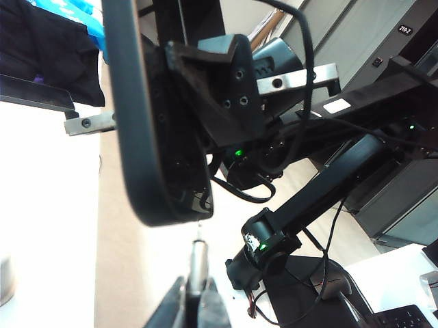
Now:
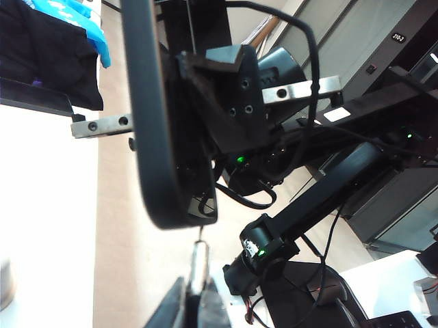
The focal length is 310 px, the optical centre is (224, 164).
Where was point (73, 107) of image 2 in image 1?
[75, 104]
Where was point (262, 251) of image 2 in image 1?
[263, 245]
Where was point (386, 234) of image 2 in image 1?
[394, 228]
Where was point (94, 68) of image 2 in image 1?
[95, 64]
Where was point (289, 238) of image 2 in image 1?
[291, 231]
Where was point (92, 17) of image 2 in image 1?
[93, 13]
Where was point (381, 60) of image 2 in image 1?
[387, 53]
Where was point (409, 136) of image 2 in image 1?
[411, 127]
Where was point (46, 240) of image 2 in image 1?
[48, 235]
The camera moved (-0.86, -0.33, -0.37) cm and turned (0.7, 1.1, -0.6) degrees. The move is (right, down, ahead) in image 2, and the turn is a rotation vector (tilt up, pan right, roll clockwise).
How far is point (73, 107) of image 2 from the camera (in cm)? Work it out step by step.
Match in image 1: (75, 104)
Lens distortion: small
Without the rotation = (75, 104) rotated by (-0.7, -1.1, 0.6) degrees = (69, 106)
Parallax in x = 69 - 73 = -4 px, too small to triangulate
Estimated depth: about 72.3 cm
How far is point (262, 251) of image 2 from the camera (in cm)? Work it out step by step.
Match in image 1: (263, 245)
Lens distortion: small
Without the rotation = (263, 245) rotated by (-0.7, -1.1, 0.6) degrees = (256, 249)
Parallax in x = 256 - 262 = -6 px, too small to triangulate
Estimated depth: about 47.9 cm
